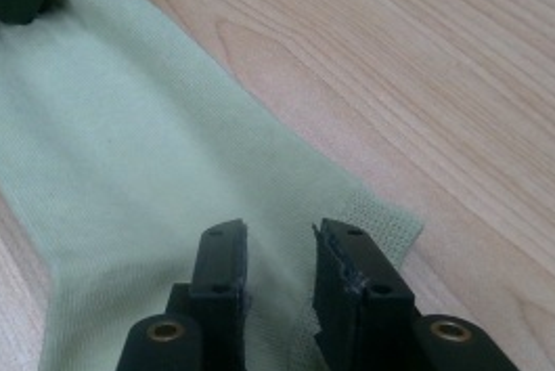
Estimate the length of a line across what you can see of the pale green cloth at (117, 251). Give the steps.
Actual span: about 7.8 cm
Edges: (44, 341), (246, 93)
Apparent span = sqrt((246 - 44)^2 + (341 - 93)^2) = 320 px
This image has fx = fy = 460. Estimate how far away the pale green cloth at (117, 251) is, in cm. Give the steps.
Distance = focal length * actual span / apparent span = 460 * 7.8 / 320 = 11.2 cm
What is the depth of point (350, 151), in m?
0.133
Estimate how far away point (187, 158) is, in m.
0.116
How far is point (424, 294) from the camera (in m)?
0.114
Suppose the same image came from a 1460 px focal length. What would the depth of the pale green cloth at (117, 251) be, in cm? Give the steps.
Distance = focal length * actual span / apparent span = 1460 * 7.8 / 320 = 35.6 cm
